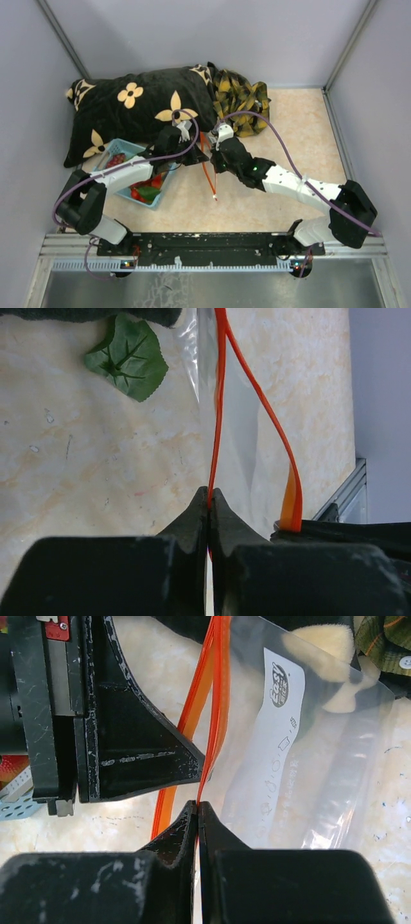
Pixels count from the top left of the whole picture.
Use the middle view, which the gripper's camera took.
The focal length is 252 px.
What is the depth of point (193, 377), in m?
0.263
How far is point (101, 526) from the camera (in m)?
0.213
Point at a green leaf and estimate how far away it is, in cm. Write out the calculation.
Pixel: (127, 356)
Opposite edges: (112, 384), (151, 330)
Span in pixels = √((151 - 112)² + (384 - 330)²) = 67 px
Actual span ≈ 5.8 cm
Distance from the camera = focal length × actual span / span in pixels = 252 × 5.8 / 67 = 21.8 cm
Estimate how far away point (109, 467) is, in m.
0.213
